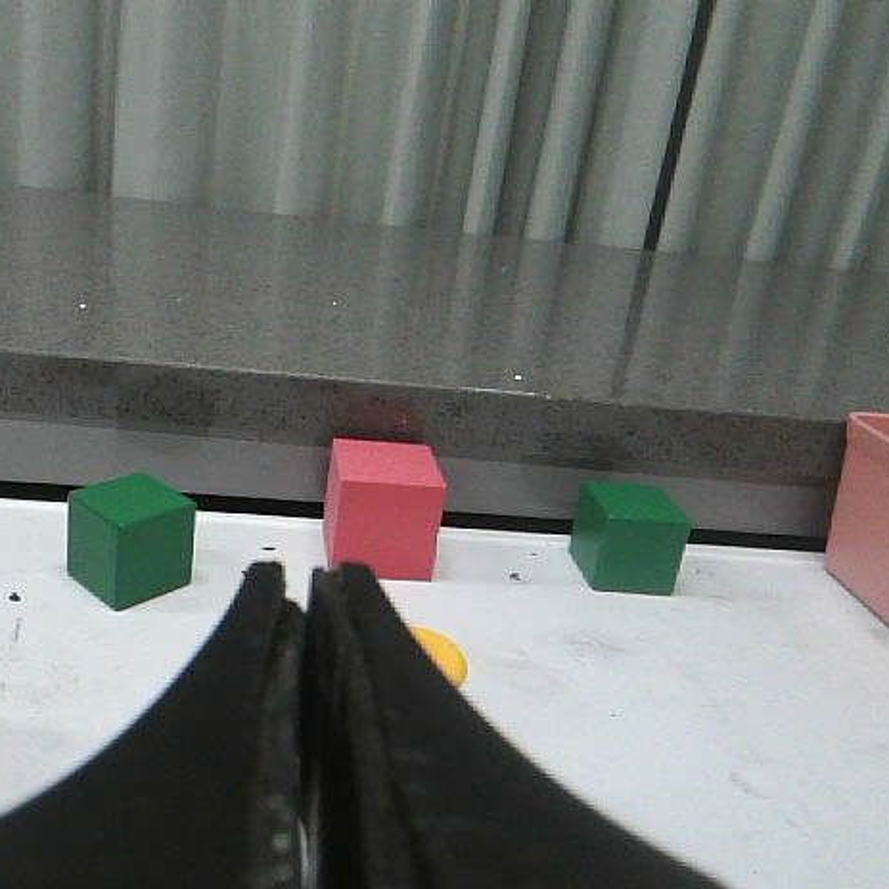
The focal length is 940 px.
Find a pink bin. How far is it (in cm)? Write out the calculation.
Position in the image: (878, 554)
Endpoints: (878, 414), (878, 614)
Apparent size = 614 - 414 = 200 px
Real size ≈ 12.0 cm
Distance from the camera = focal length * real size / apparent size = 940 * 12.0 / 200 = 56.4 cm
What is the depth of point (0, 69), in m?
1.110
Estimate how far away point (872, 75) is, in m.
1.154
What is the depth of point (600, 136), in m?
1.171
